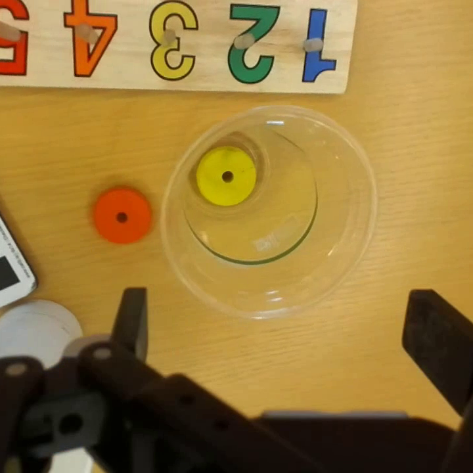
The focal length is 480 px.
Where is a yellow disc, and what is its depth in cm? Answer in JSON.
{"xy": [218, 189], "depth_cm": 30.1}
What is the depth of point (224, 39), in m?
0.27
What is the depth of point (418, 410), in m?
0.39
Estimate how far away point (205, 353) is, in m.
0.35
